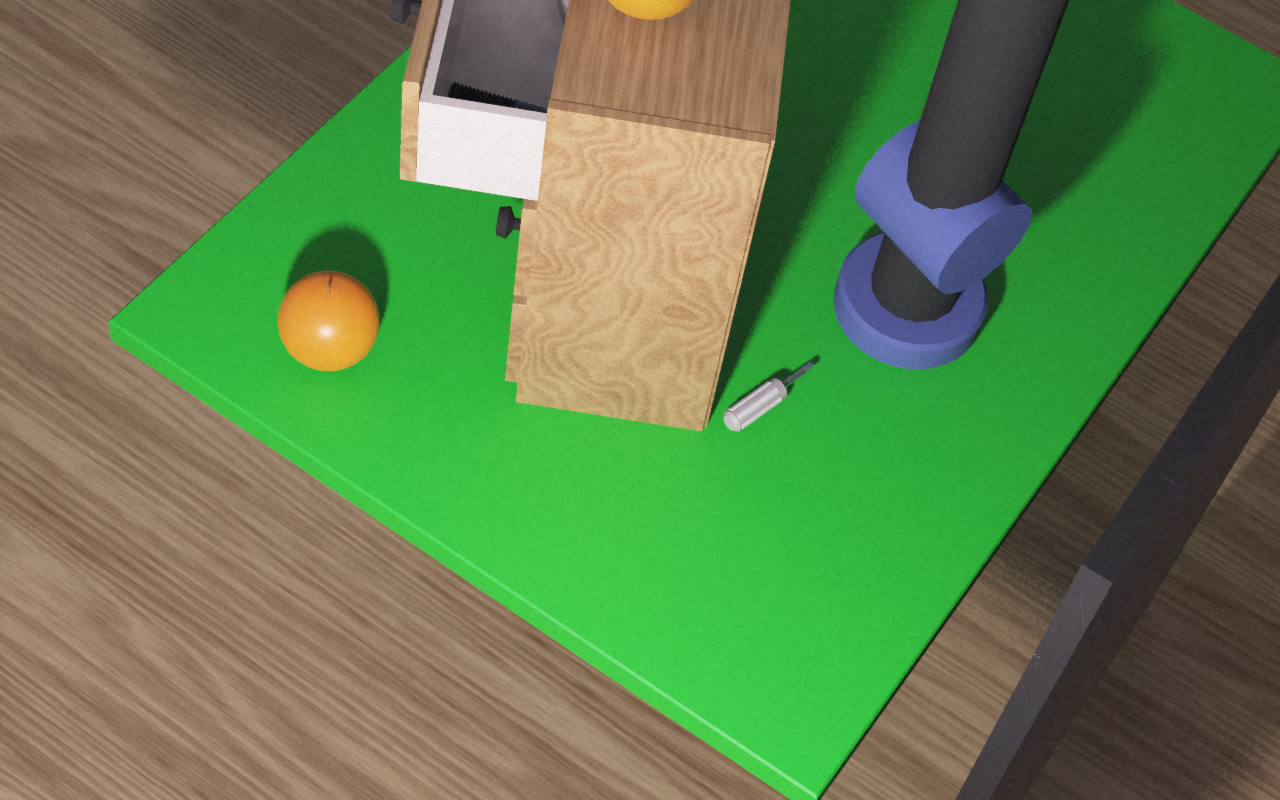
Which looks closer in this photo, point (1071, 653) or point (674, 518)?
point (1071, 653)

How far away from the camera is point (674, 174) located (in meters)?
1.596

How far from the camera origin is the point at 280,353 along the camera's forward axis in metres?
1.857

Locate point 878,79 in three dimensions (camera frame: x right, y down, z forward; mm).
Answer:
(224, -301, 2102)

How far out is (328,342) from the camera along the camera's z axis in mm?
1798

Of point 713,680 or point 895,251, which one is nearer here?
point 713,680

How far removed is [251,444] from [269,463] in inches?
1.47

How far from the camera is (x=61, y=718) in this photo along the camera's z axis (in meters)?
2.651

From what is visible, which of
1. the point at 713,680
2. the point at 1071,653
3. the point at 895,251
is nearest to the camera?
the point at 1071,653

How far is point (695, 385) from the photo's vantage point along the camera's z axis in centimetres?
180.6

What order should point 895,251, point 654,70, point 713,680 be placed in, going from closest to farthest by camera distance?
1. point 654,70
2. point 713,680
3. point 895,251

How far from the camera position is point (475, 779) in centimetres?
266.4

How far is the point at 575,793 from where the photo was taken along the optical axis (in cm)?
266.7

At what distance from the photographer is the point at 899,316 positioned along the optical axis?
1901 mm

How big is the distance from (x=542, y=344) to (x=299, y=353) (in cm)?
20.0

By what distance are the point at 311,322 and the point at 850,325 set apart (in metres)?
0.458

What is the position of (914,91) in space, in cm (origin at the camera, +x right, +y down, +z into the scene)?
(25.7, -28.9, 209.9)

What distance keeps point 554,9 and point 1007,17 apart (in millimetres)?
371

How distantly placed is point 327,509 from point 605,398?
3.569 ft

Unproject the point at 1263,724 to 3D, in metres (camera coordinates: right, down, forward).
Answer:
(0.785, 0.408, 2.819)

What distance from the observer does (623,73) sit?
1581 mm

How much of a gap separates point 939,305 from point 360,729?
1.098 metres
